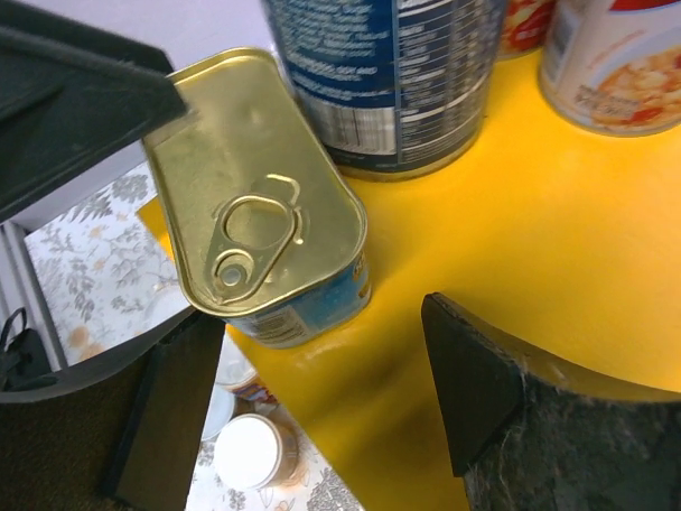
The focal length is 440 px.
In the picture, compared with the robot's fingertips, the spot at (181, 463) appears lower.
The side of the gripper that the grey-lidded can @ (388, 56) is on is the right.
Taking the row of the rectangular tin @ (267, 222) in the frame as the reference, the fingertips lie below it.
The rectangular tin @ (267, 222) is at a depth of 12.5 centimetres.
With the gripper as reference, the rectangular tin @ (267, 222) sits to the left.
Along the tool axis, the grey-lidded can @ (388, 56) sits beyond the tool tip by 4.0 centimetres.
